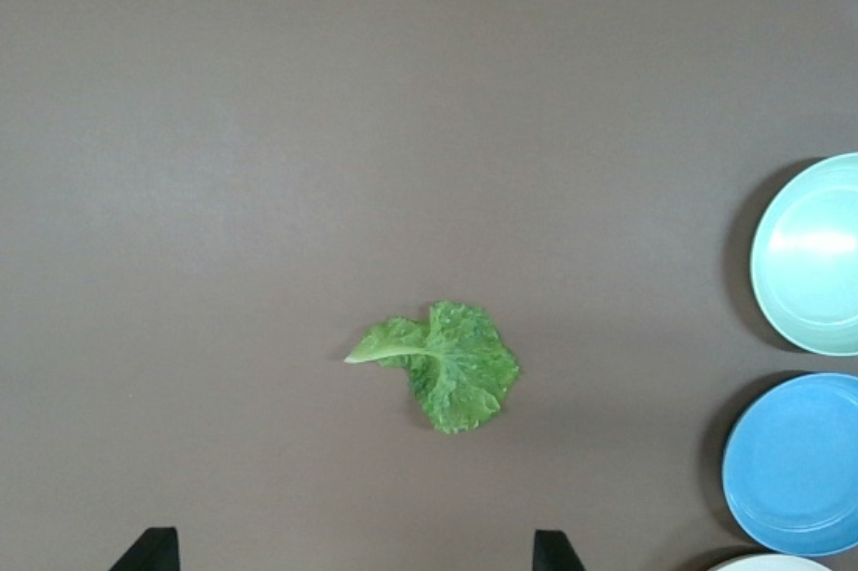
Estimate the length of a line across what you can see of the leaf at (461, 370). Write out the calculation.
True size ~ 13.8 cm
Edges: (392, 319), (502, 401)
Size in pixels = sqrt((502 - 392)**2 + (401 - 319)**2) = 137 px
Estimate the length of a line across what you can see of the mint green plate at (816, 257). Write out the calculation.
True size ~ 18.5 cm
Edges: (817, 163), (817, 352)
Size in pixels = 352 - 163 = 189 px
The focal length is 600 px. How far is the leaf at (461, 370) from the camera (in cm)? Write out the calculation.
Distance from the camera = focal length * true size / size in pixels = 600 * 13.8 / 137 = 60.4 cm
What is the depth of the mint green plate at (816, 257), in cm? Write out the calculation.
Distance from the camera = focal length * true size / size in pixels = 600 * 18.5 / 189 = 58.7 cm
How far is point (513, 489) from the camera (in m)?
0.638
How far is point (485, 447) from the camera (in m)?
0.632
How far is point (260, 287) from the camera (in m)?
0.606
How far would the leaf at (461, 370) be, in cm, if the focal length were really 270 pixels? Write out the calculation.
Distance from the camera = focal length * true size / size in pixels = 270 * 13.8 / 137 = 27.2 cm
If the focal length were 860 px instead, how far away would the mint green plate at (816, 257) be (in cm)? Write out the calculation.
Distance from the camera = focal length * true size / size in pixels = 860 * 18.5 / 189 = 84.2 cm
